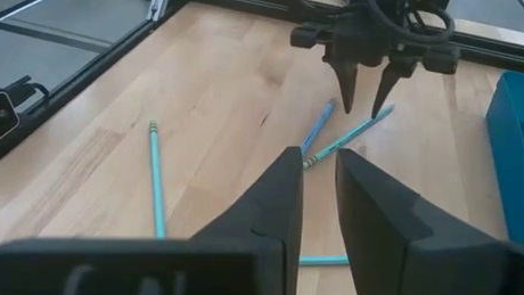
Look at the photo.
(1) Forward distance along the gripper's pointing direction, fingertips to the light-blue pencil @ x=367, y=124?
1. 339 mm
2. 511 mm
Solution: 1
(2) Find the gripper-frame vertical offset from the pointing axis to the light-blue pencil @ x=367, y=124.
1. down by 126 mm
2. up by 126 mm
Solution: 1
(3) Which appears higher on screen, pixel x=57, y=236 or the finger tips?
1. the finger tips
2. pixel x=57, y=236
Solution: 1
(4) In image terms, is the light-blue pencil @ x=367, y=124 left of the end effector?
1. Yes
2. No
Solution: 2
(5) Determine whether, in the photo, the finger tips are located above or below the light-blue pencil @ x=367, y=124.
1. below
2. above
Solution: 1
